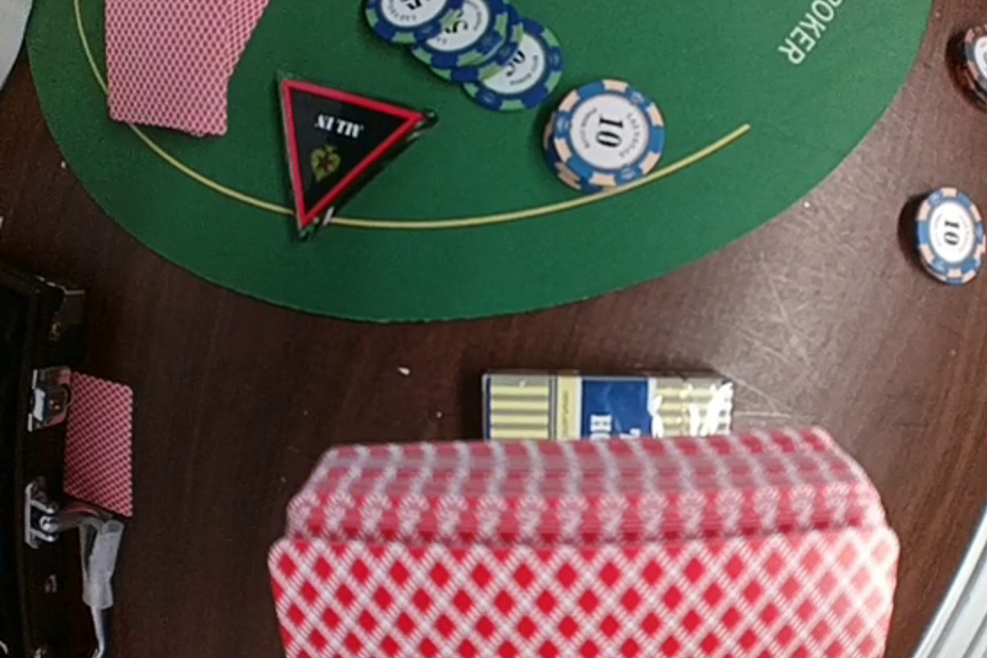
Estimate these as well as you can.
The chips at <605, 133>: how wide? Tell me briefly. roughly 1.7 inches
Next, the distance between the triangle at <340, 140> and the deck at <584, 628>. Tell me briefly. Around 7.9 inches.
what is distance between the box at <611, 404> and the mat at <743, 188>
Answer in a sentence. That's roughly 3.9 inches.
